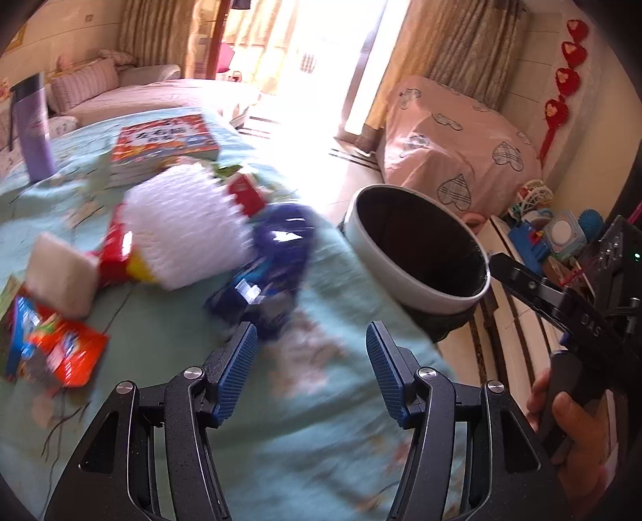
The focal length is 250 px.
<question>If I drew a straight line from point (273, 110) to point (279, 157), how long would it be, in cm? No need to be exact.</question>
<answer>134 centimetres.</answer>
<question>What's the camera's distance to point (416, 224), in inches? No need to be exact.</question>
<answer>14 inches.</answer>
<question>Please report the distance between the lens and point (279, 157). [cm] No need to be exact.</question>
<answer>151 centimetres.</answer>
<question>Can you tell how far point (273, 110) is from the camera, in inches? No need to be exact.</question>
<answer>93 inches.</answer>
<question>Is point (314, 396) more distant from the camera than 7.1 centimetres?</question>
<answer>Yep.</answer>
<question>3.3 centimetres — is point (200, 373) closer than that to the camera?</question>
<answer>Nope.</answer>
